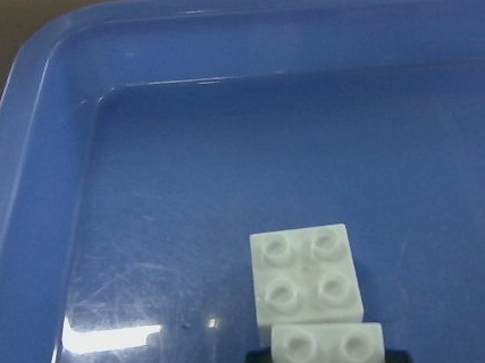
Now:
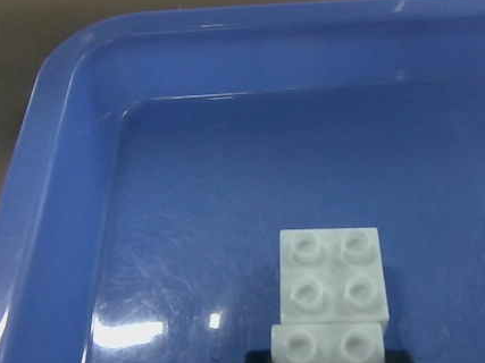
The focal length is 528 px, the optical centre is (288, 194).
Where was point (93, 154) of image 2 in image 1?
[69, 138]
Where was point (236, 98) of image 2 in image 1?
[209, 84]
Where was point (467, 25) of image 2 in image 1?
[429, 10]
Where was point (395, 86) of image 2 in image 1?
[363, 71]
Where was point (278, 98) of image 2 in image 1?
[250, 83]
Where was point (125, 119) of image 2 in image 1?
[101, 106]
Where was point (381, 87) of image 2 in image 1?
[349, 72]
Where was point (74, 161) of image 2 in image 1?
[49, 144]
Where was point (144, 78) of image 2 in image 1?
[119, 66]
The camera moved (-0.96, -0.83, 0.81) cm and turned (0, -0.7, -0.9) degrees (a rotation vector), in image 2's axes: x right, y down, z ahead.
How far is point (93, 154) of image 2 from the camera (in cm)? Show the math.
Match in image 1: (69, 138)
Lens distortion: small
Corrected for the turn = (69, 138) rotated by (0, 0.7, 0.9) degrees = (77, 135)
Shift in y = 135 - 154 = -19 px
Pixels from centre = 135 - 194 = -59 px
Depth = (focal length × move down - pixels from centre × move ahead) / shift = (528 × (-0.83) - (-59) × 0.81) / (-19) = (-438.24 - (-47.79)) / (-19) = -390.45 / (-19) = 20.6 cm
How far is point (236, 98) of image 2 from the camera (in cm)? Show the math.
Match in image 1: (209, 84)
Lens distortion: small
Corrected for the turn = (209, 84) rotated by (0, 0.7, 0.9) degrees = (217, 83)
Shift in x = 217 - 236 = -19 px
Pixels from centre = 217 - 288 = -71 px
Depth = (focal length × move right - pixels from centre × move ahead) / shift = (528 × (-0.96) - (-71) × 0.81) / (-19) = (-506.88 - (-57.51)) / (-19) = -449.37 / (-19) = 23.7 cm
